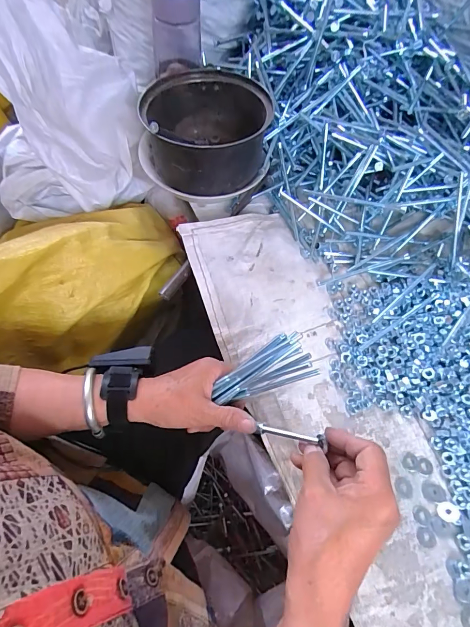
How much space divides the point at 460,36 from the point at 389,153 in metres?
0.18

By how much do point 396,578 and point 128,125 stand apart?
629 mm

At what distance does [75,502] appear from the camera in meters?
0.28

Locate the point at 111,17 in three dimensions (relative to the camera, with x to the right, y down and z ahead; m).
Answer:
(-0.186, -0.443, 0.519)

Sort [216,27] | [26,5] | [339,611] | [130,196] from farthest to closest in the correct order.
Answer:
[130,196], [216,27], [26,5], [339,611]

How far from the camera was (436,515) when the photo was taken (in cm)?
38.3

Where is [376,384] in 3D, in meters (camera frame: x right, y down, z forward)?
(0.171, 0.085, 0.438)

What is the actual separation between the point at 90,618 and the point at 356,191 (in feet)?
1.86

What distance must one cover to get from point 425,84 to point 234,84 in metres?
0.27

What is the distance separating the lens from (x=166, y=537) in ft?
1.24

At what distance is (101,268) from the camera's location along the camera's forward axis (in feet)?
1.53

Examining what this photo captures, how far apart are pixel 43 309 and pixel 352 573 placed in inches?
16.27

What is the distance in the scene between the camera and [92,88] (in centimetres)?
48.6

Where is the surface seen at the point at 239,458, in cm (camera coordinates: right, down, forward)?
(0.7, 24.2, 60.0)

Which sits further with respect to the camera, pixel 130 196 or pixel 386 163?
pixel 130 196

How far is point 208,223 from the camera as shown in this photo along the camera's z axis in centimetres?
49.3

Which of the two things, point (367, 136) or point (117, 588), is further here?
point (367, 136)

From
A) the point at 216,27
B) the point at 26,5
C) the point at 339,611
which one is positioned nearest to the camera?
the point at 339,611

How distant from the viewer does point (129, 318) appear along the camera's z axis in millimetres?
510

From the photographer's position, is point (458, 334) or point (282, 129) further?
point (282, 129)

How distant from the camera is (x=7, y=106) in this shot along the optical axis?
72.1 cm

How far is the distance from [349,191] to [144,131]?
308mm

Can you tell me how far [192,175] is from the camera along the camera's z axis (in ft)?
1.46
